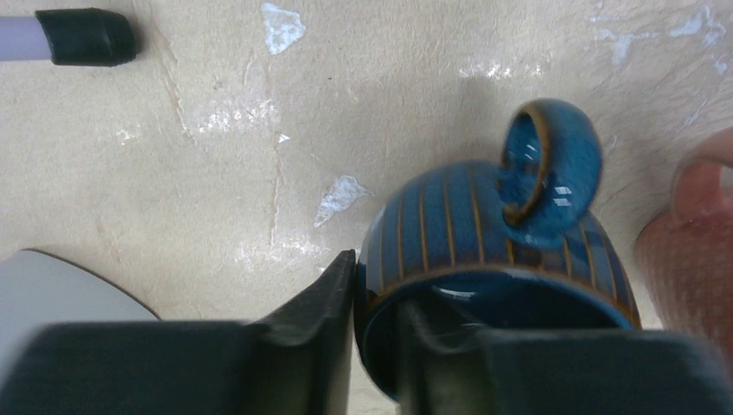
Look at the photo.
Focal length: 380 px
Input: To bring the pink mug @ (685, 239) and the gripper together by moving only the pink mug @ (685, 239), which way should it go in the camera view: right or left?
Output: left
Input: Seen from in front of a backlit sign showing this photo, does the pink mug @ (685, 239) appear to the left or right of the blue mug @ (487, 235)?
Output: right
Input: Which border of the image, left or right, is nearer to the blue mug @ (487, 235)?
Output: right
